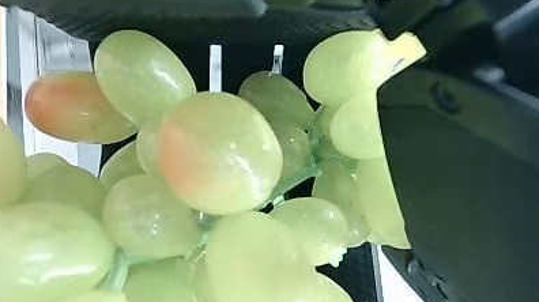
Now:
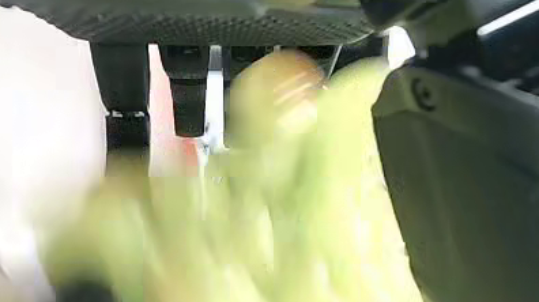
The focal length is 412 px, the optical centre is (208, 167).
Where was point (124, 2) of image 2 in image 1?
on the gripper
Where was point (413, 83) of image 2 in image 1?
on the gripper
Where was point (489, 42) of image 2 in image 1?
on the gripper
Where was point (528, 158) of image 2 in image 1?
on the gripper
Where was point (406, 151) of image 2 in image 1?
on the gripper
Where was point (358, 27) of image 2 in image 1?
on the gripper
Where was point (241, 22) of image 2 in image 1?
on the gripper
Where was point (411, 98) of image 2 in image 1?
on the gripper
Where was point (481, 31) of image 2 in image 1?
on the gripper
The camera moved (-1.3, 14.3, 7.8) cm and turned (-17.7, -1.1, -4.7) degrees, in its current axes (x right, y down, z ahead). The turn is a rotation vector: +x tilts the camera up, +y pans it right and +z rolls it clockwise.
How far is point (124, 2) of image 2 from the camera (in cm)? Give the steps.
Match in image 1: it moves with the camera, so can't triangulate
Depth by eye ≈ 6.0 cm
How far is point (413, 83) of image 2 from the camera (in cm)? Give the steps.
Match in image 1: it moves with the camera, so can't triangulate
Depth by eye ≈ 6.2 cm
